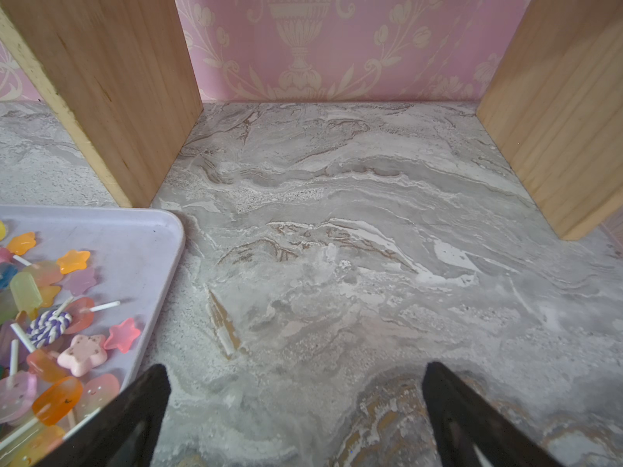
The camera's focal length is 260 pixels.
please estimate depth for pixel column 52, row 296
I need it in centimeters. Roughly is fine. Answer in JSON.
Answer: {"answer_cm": 18}
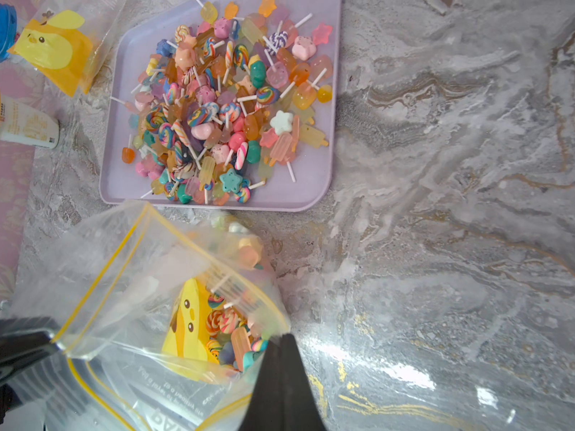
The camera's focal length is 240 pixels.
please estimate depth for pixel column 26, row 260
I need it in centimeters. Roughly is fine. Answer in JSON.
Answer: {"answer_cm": 50}
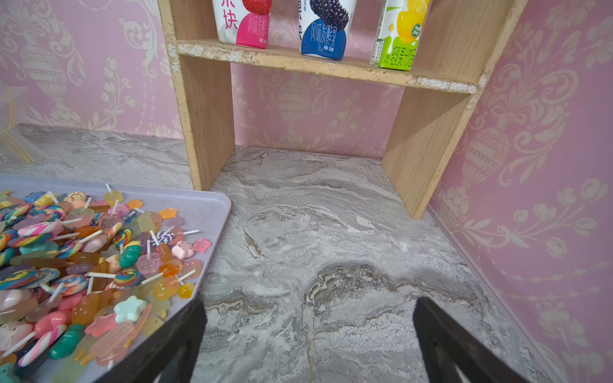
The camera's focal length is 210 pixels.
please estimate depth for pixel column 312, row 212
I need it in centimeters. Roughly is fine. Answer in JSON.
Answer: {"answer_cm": 37}
